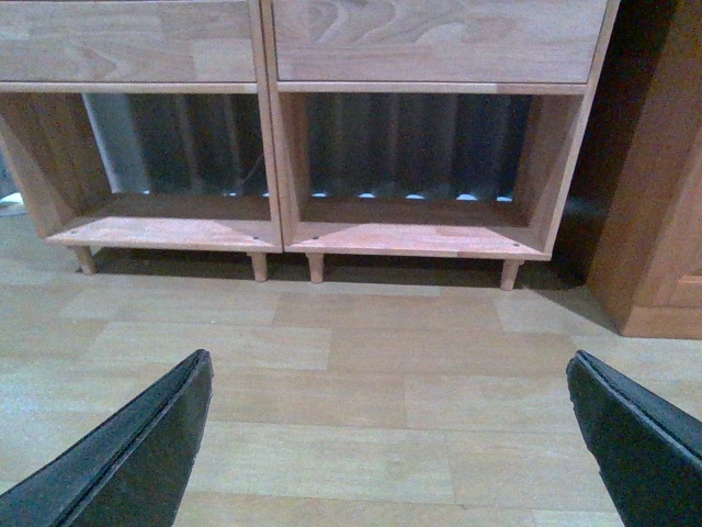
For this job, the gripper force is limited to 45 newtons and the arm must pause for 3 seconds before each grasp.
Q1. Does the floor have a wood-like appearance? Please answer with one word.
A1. Yes

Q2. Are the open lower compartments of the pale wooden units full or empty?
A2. The open lower compartments are empty.

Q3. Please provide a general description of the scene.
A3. Two pale wooden units with short legs stand side by side on a light wood-look floor, with dark, pleated material visible behind them. A darker brown wooden piece of furniture stands to the right. Two dark gripper fingers extend into the foreground from the lower corners.

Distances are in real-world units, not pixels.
Q4. need distance the spot at pixel (611, 310) to the spot at pixel (348, 290)
A4. Straight-line distance, the spot at pixel (611, 310) to the spot at pixel (348, 290): 23.0 inches.

Q5. How far is the spot at pixel (43, 434) away from the dark wooden cabinet at (664, 219)?
A5. The segment joining the spot at pixel (43, 434) and the dark wooden cabinet at (664, 219) has a length of 44.5 inches.

Q6. Out of the spot at pixel (471, 346) and the spot at pixel (290, 482), which one is the farther away?
A6. Of the spot at pixel (471, 346) and the spot at pixel (290, 482), the one with the larger depth is the spot at pixel (471, 346).

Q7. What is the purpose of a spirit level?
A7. A spirit level is used to check whether a surface is exactly horizontal or vertical.

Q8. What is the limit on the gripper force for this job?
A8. 45 newtons

